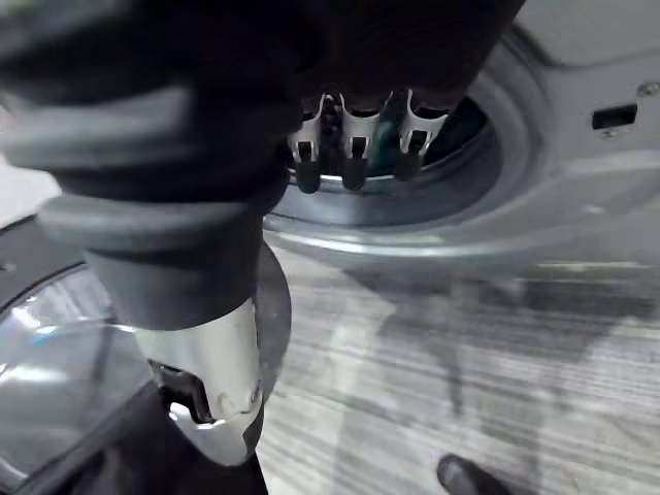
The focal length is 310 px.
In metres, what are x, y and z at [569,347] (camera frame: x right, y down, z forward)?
(0.389, 0.139, 0.487)

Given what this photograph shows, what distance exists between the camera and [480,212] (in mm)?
232

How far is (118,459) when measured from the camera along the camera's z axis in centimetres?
11.7

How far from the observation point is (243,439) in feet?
0.255

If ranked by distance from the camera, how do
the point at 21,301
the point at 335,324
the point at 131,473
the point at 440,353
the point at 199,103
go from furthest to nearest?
1. the point at 335,324
2. the point at 440,353
3. the point at 21,301
4. the point at 131,473
5. the point at 199,103

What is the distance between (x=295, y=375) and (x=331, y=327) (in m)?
0.173

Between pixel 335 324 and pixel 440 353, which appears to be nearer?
pixel 440 353

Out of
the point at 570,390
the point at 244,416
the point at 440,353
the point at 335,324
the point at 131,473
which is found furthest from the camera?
the point at 335,324

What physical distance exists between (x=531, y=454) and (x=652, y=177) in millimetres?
508

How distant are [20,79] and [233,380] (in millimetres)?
63

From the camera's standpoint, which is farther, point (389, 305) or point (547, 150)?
point (389, 305)

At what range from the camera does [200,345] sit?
6.4cm

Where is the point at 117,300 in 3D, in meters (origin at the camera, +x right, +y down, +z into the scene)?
(-0.040, 0.008, 0.061)

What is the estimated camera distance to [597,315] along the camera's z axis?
0.475 metres

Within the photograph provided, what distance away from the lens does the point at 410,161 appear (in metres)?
0.141

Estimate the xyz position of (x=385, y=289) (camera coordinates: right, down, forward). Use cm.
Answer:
(14.8, 7.2, 73.0)

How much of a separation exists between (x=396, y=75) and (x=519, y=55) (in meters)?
0.074

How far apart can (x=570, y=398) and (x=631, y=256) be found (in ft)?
1.057

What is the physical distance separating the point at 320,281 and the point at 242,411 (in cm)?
79.7

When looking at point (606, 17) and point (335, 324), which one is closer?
point (606, 17)

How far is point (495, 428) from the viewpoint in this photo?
0.523m

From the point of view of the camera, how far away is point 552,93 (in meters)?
0.116

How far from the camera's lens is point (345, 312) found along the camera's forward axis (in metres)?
0.785
